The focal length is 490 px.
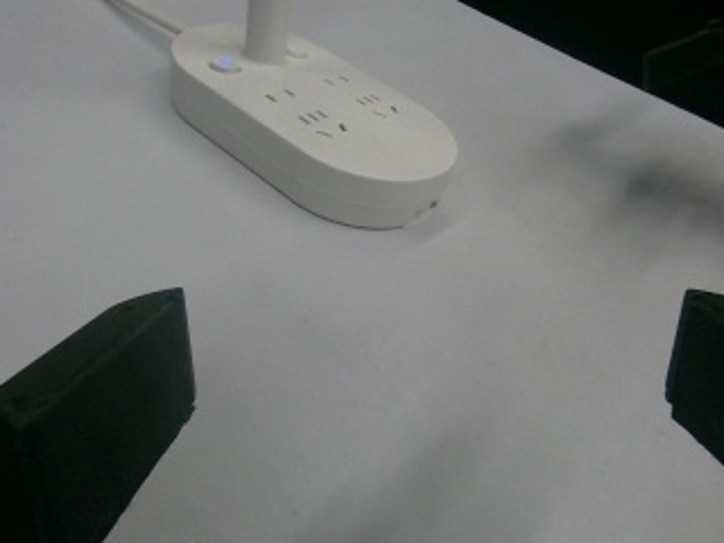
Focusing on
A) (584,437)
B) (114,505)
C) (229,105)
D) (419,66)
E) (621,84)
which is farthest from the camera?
(621,84)

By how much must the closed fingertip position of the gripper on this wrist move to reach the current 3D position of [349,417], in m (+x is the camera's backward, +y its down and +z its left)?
(-0.057, 0.043, 0.019)

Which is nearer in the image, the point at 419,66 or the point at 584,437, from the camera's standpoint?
the point at 584,437

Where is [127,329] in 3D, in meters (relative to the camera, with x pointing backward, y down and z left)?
(-0.072, 0.008, 0.034)

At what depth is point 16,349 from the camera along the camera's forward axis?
0.162 m

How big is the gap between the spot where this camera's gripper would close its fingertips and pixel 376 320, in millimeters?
92

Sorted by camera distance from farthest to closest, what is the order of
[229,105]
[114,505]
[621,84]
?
[621,84] → [229,105] → [114,505]

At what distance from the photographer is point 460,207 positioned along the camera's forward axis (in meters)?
0.277

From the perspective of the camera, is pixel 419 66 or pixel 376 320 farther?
pixel 419 66

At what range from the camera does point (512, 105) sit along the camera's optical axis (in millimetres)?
402

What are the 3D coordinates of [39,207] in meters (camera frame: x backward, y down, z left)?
(-0.208, -0.027, 0.133)

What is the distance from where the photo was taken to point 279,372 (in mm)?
176

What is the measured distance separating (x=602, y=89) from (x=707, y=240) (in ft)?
0.763

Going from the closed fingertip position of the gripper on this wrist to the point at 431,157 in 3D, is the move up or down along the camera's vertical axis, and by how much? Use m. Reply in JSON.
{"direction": "up", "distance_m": 0.065}

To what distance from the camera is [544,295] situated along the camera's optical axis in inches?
9.42

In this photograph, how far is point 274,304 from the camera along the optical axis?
7.80 inches

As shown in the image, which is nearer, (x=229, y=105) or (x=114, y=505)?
(x=114, y=505)

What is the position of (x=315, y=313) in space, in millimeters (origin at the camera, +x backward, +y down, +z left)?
(-200, 17, 18)

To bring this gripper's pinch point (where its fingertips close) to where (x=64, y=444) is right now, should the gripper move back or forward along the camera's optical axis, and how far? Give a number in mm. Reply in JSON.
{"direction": "back", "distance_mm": 54}

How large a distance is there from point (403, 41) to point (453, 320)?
12.88 inches

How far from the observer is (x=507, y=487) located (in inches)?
6.45

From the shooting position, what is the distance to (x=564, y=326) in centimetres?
22.6

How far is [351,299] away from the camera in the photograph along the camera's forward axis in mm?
208

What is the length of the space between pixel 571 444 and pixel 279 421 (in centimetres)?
10.9

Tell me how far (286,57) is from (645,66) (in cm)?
23.1

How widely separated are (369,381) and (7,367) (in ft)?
0.382

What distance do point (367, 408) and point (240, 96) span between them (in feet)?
0.548
